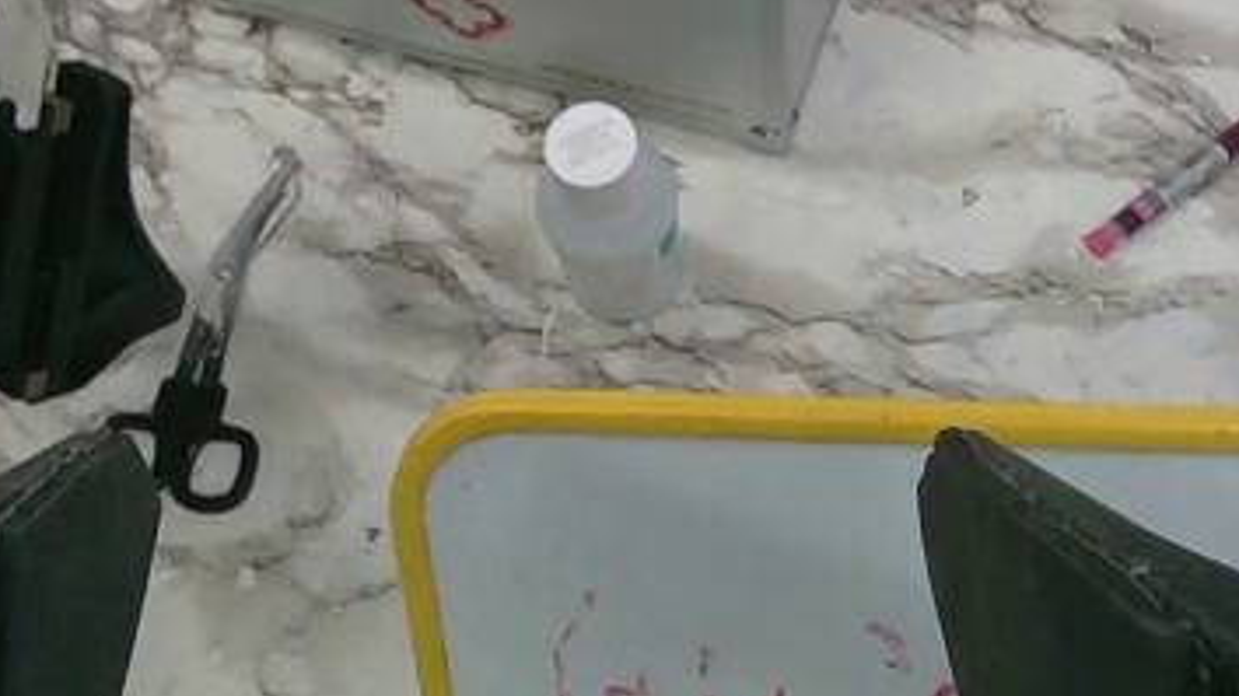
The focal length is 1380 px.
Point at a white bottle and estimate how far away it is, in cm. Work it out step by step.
Location: (607, 187)
Opposite edges: (540, 220), (675, 203)
Span in pixels = sqrt((675 - 540)**2 + (220 - 203)**2) = 136 px
Real span ~ 4.3 cm
Distance = focal length * real span / span in pixels = 1380 * 4.3 / 136 = 43.6 cm
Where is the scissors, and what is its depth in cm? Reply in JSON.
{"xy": [187, 424], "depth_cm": 50.0}
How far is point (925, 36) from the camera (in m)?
0.525
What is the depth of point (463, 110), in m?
0.540
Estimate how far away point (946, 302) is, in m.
0.483
